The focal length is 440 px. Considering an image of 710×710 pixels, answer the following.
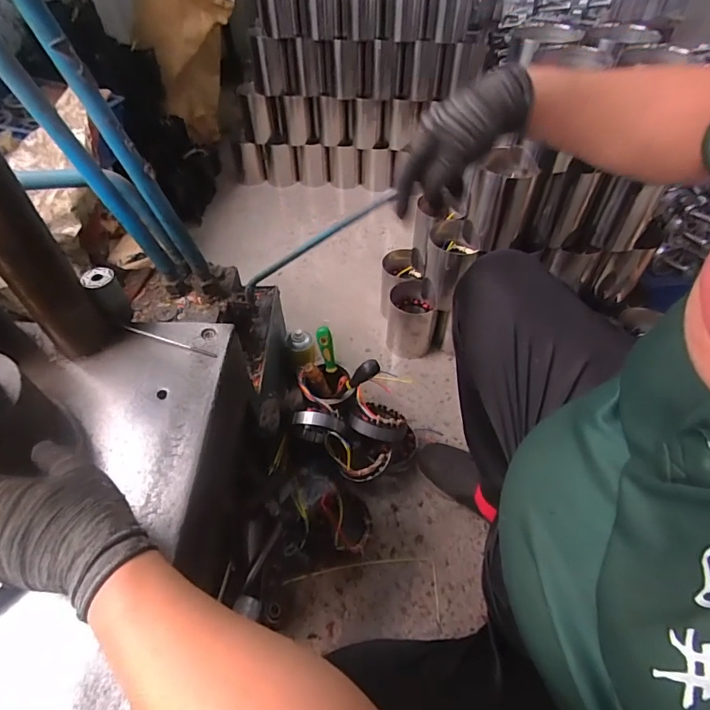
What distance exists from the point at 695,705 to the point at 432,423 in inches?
32.74

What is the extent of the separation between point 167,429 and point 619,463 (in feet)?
1.439

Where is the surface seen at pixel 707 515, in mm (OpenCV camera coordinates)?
(179, 82, 226)

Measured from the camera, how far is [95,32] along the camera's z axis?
1.169m

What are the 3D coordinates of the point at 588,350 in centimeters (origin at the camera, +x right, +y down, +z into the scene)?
(28.6, -0.5, 54.4)

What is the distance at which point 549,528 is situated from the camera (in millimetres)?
358

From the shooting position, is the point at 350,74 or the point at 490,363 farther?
the point at 350,74

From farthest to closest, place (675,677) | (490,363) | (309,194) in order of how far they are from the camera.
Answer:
1. (309,194)
2. (490,363)
3. (675,677)

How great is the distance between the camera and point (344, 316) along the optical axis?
123.4cm

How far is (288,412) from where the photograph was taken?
88.0 centimetres

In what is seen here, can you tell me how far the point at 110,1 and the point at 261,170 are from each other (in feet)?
3.131

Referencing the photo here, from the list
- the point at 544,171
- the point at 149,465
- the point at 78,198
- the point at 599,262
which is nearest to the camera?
the point at 149,465

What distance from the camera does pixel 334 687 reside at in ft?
0.919

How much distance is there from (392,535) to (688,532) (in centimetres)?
66.7

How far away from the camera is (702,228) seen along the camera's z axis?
1.002m

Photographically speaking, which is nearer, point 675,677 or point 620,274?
point 675,677

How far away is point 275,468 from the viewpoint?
0.804 metres

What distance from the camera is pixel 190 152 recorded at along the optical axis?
1.515m

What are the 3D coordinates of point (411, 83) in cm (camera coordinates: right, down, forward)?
(17.5, -84.8, 138.7)

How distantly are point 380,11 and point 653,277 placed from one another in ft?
3.431

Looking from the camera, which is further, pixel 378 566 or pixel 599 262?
pixel 599 262

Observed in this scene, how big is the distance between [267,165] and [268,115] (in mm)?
181

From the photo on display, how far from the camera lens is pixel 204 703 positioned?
0.257 metres
